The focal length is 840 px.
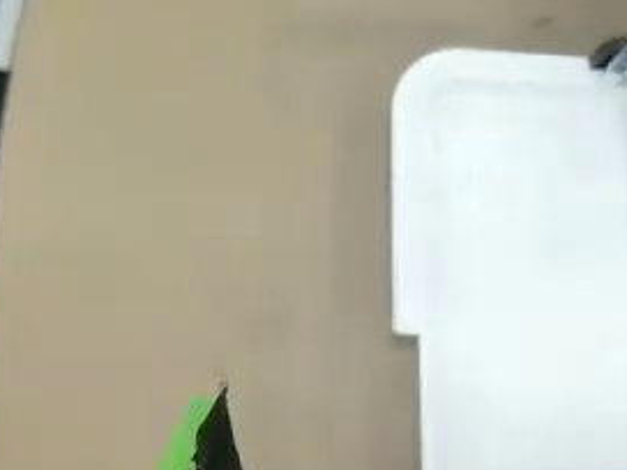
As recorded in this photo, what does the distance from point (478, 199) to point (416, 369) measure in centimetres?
11.0

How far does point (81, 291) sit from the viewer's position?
1.618 feet

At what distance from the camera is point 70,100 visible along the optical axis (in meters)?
0.526

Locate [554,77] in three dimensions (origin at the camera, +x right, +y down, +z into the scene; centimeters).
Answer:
(15.1, -10.0, 50.4)

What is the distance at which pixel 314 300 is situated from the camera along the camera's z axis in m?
0.492

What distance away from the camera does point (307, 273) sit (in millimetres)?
496

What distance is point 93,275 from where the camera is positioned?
0.496 metres

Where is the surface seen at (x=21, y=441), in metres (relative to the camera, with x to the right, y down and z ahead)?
(-0.175, 0.122, 0.468)

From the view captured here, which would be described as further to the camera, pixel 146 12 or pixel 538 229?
pixel 146 12

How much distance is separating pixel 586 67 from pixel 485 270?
147mm

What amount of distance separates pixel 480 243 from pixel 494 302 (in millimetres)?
37

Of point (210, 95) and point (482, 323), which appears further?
point (210, 95)

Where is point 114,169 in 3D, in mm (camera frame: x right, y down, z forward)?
(-126, -40, 514)

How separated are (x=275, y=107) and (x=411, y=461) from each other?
23.2cm

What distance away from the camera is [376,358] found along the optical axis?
483mm

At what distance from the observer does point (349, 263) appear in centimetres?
49.8

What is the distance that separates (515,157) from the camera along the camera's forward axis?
0.508 meters

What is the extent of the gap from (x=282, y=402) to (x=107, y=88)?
0.747 ft

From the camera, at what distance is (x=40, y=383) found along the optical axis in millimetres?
478

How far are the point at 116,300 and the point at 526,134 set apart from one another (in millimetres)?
273

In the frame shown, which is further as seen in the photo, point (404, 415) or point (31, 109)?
point (31, 109)
